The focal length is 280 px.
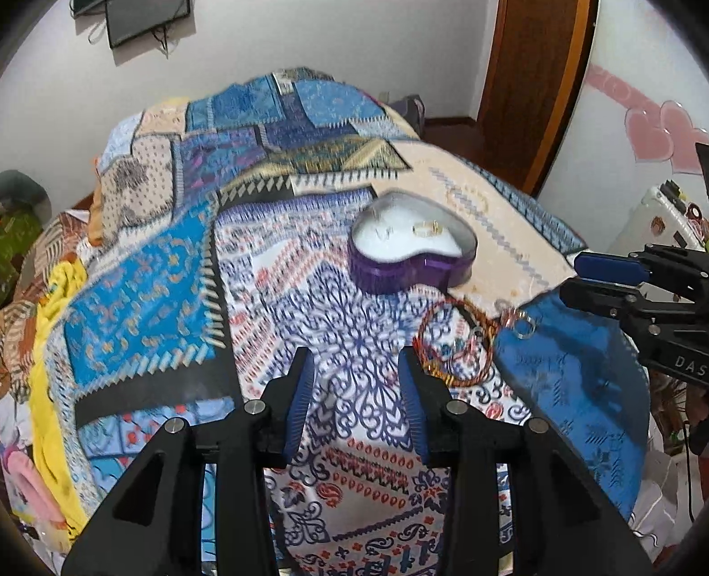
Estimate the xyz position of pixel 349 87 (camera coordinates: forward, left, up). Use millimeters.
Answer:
(633, 15, 565)

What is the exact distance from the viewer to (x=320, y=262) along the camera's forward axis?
8.55 inches

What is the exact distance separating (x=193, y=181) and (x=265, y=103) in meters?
0.33

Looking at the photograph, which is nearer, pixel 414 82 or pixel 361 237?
pixel 361 237

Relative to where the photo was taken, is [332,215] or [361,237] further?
[332,215]

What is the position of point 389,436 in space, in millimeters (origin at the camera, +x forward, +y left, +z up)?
(139, -19, -83)

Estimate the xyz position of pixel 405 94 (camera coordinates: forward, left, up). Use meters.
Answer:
(1.485, -0.332, 1.280)

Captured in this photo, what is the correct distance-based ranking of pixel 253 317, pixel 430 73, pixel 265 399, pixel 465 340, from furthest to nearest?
pixel 430 73 → pixel 253 317 → pixel 465 340 → pixel 265 399

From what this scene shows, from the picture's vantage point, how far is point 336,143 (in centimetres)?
33.9

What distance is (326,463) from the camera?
0.13 meters

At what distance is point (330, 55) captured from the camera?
1097mm

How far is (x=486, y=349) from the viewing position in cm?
16.7

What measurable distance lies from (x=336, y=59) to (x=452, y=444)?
1.68 meters

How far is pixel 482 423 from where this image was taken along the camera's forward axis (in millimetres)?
68

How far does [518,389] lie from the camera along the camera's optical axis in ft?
0.47

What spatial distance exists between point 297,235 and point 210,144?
432mm

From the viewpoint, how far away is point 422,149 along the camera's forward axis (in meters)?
0.37

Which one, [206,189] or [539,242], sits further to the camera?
[206,189]

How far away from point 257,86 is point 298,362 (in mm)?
787

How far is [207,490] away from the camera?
0.12 meters

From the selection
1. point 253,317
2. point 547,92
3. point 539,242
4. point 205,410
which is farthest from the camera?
point 547,92

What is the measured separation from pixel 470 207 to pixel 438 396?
0.851 ft
